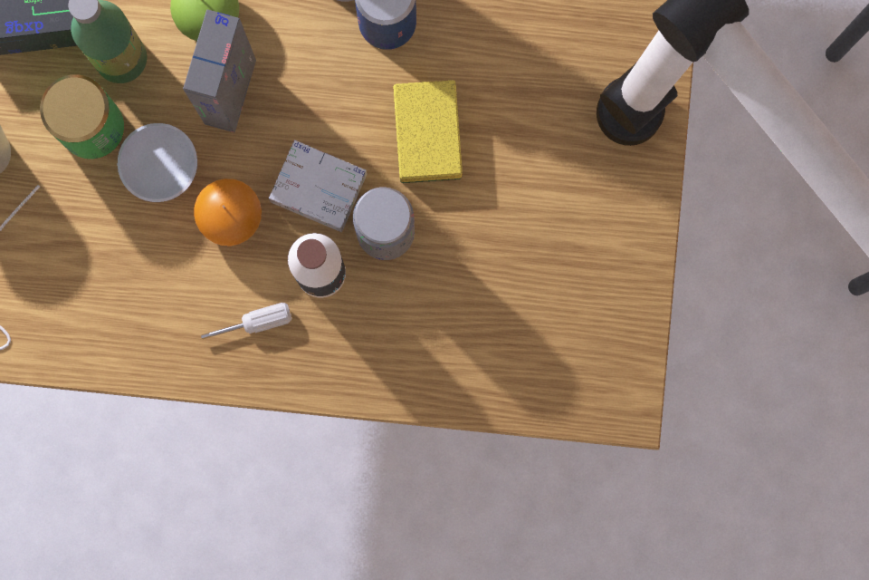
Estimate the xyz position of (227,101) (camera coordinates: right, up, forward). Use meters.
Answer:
(-0.222, 0.201, 1.982)

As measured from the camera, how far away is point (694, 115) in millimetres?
2982

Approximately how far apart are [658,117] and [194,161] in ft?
1.708

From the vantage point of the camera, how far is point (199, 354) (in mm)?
2066

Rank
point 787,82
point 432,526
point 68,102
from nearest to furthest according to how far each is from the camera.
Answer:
point 787,82, point 68,102, point 432,526

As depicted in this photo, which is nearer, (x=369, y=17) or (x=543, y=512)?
(x=369, y=17)

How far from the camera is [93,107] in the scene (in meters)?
1.983

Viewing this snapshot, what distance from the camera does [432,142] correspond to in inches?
81.04

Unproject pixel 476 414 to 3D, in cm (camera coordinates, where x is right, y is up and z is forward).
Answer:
(4.7, -13.9, 206.0)

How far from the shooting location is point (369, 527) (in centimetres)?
291.1

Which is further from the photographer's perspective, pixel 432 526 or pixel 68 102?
pixel 432 526

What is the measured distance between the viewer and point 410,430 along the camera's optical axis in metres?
2.927

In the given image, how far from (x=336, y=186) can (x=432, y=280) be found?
0.494 feet

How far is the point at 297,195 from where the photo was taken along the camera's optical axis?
2.054 metres

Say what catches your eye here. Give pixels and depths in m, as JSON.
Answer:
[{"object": "bowl", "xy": [157, 162], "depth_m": 2.084}, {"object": "box", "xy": [220, 71], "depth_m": 1.905}]

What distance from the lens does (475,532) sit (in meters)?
2.911

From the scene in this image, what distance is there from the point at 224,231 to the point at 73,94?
0.217 m

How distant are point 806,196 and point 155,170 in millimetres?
1271
